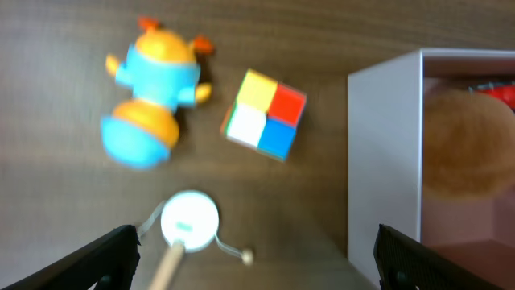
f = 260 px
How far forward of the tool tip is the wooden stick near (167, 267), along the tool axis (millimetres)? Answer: approx. 84 millimetres
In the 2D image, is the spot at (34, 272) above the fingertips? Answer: no
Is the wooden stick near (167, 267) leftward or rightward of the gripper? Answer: left
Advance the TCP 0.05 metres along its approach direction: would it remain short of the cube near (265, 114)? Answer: yes
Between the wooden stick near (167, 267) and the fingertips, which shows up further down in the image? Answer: the wooden stick near (167, 267)
